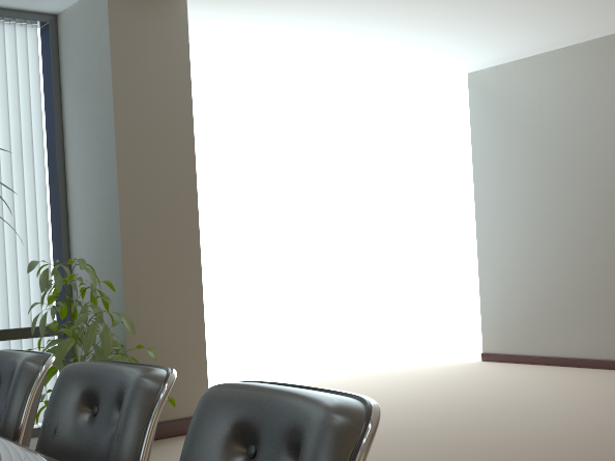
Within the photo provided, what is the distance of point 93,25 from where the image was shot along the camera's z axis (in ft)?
20.5

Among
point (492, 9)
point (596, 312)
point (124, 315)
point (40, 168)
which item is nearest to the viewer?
point (124, 315)

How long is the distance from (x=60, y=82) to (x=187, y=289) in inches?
72.3

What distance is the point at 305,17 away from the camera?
7.18 meters

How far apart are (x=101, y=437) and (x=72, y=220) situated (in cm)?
431

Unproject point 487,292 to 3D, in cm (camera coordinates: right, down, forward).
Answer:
(188, 65, 954)

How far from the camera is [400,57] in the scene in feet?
28.8

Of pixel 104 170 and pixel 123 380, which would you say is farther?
pixel 104 170

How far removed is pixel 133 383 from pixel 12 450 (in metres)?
0.46

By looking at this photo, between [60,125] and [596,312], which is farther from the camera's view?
[596,312]

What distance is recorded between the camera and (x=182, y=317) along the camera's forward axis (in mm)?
6237

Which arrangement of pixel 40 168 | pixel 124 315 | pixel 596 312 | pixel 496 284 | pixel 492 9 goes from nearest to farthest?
pixel 124 315, pixel 40 168, pixel 492 9, pixel 596 312, pixel 496 284

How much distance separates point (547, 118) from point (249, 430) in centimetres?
755

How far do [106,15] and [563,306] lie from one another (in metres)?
5.12

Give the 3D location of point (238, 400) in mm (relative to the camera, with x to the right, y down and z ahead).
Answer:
(-148, 366, 1950)

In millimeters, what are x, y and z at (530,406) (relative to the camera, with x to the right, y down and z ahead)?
(1617, 1277, 6576)

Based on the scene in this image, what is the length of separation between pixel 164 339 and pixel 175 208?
2.93 ft

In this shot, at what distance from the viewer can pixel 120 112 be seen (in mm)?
6061

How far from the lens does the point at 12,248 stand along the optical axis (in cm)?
652

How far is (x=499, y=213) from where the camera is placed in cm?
940

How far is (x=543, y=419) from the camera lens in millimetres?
6056

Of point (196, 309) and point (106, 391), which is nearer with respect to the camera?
point (106, 391)

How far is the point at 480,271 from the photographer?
9.61 metres
